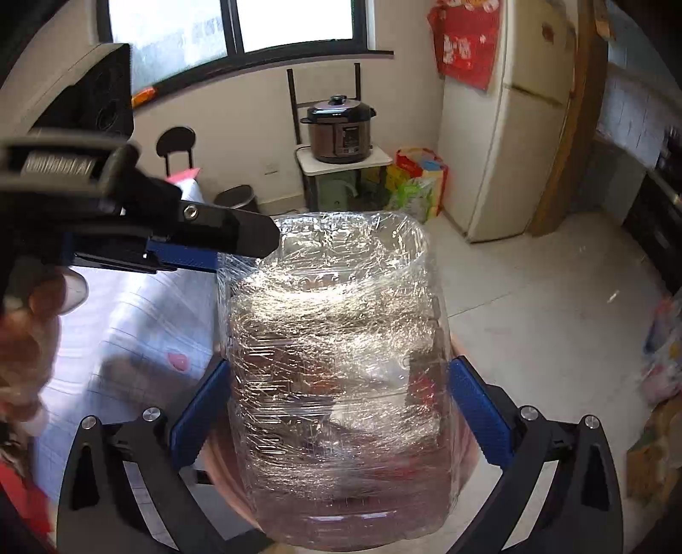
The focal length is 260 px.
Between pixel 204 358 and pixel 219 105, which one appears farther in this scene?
pixel 219 105

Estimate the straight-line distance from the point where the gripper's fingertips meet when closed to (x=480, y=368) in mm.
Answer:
975

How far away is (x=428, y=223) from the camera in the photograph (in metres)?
1.430

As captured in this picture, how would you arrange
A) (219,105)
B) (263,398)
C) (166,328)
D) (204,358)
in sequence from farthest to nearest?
1. (219,105)
2. (204,358)
3. (166,328)
4. (263,398)

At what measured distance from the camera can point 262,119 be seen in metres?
1.108

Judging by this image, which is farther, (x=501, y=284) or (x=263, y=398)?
(x=501, y=284)

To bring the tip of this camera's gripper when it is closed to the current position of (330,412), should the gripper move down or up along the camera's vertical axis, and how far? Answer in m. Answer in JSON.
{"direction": "down", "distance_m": 0.026}

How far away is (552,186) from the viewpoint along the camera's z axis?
1.025 metres

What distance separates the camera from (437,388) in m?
0.120

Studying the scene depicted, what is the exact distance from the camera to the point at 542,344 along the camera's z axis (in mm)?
899

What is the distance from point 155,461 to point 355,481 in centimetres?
9.9

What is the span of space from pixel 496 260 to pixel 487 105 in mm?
796

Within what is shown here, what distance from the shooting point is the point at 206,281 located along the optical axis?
359 mm

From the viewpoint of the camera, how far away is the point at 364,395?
12.0 centimetres

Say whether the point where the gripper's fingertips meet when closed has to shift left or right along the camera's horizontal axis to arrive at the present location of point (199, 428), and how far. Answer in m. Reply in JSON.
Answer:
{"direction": "left", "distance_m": 0.050}

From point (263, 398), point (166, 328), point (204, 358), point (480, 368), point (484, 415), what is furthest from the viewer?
point (480, 368)

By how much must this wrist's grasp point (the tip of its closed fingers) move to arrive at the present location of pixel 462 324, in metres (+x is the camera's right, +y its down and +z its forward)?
(0.519, 0.134, 0.883)

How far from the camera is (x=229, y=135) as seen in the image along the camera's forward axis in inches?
43.78

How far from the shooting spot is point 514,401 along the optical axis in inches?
30.33

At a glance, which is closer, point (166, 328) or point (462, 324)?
point (166, 328)

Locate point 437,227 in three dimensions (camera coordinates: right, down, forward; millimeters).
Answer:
(560, -320, 1401)

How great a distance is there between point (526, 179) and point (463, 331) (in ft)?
2.779

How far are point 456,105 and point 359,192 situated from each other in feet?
2.412

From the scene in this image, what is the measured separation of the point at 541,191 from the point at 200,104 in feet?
6.096

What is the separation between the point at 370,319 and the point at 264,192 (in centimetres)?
150.1

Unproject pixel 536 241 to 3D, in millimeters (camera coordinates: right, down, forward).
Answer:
(1256, -268, 1306)

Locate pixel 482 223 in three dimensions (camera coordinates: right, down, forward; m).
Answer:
(0.741, -0.310, 1.187)
